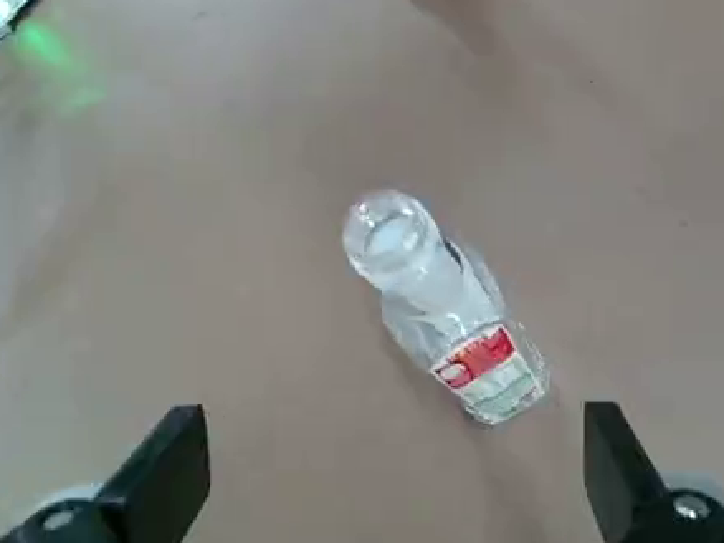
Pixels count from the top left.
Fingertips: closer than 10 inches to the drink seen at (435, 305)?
Yes
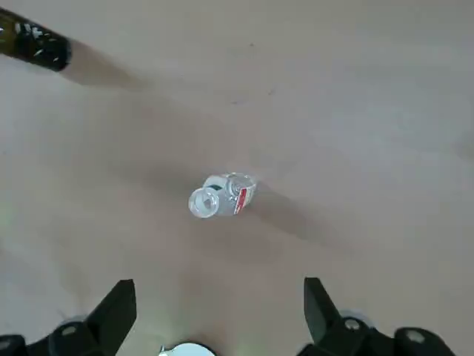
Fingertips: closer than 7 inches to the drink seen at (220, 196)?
No
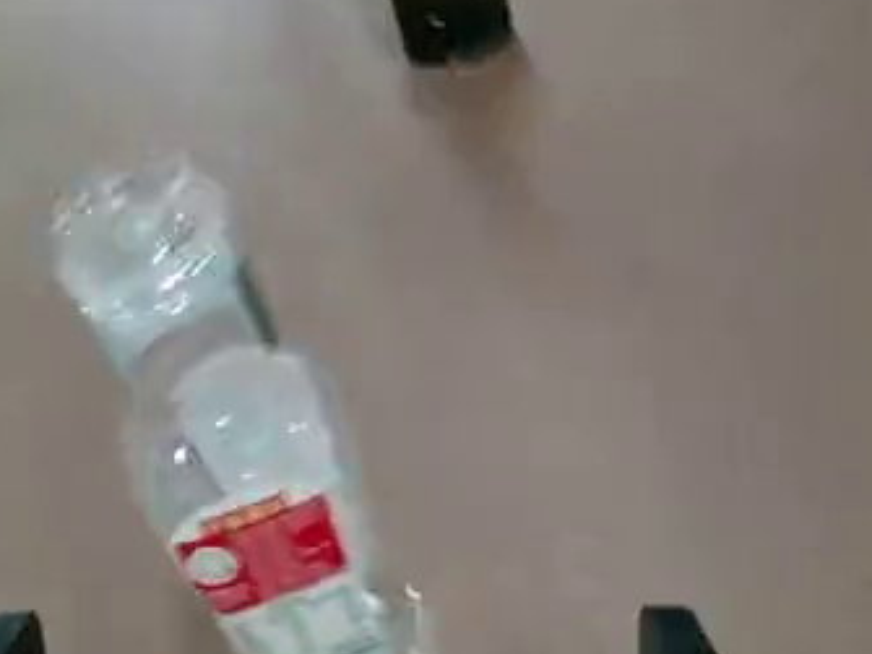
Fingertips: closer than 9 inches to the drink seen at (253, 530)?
Yes
